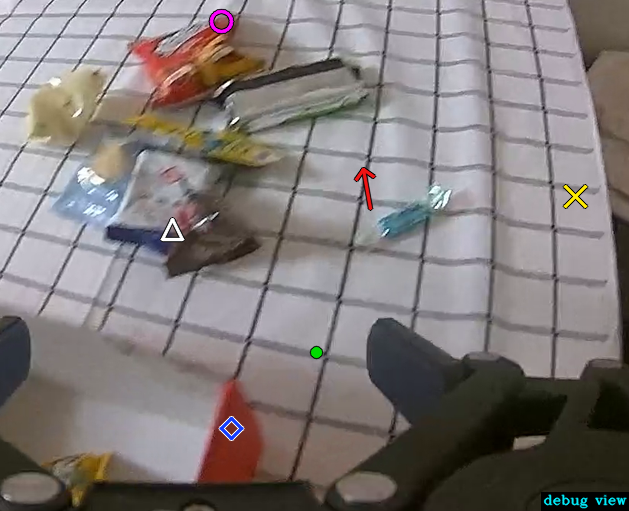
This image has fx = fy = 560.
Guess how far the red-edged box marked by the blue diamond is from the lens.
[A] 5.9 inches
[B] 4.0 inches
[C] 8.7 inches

C

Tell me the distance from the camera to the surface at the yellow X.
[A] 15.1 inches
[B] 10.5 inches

A

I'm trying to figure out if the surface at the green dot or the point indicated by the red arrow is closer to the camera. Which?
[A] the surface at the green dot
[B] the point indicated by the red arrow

A

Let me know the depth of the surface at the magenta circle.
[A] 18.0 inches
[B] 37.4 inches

A

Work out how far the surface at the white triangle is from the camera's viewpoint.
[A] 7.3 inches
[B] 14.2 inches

B

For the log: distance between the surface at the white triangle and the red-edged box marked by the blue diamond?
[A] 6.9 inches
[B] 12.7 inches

A

